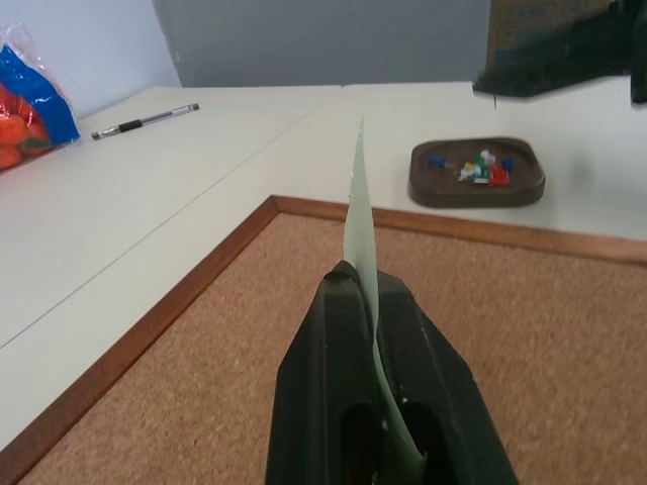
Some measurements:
The depth of pixel x=498, y=367 is 15 centimetres.
The depth of the dark reddish-brown glossy tray located at x=476, y=174 is 27 centimetres.
The depth of pixel x=483, y=251 is 21 centimetres.
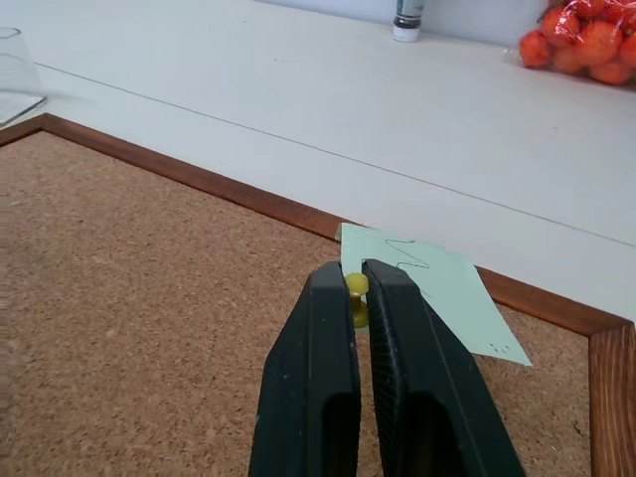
The depth of pixel x=209, y=375 is 15 centimetres.
The depth of pixel x=392, y=163 is 29 centimetres.
The depth of pixel x=373, y=166 is 28 centimetres.
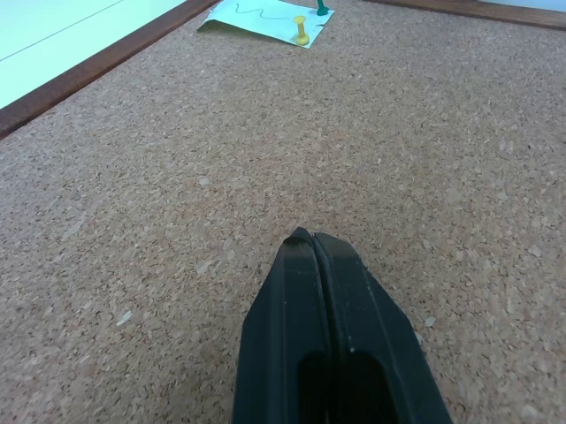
The depth of pixel x=346, y=20 is 20 centimetres.
The depth of pixel x=331, y=31 is 20 centimetres.
The depth of the yellow pushpin located at x=302, y=31 is 19 centimetres.
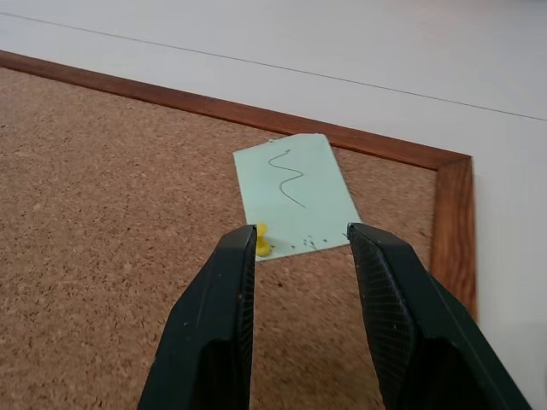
The depth of the green note located at x=295, y=196 is 16 centimetres.
The depth of pixel x=24, y=79 is 24 centimetres.
The depth of pixel x=245, y=111 is 21 centimetres.
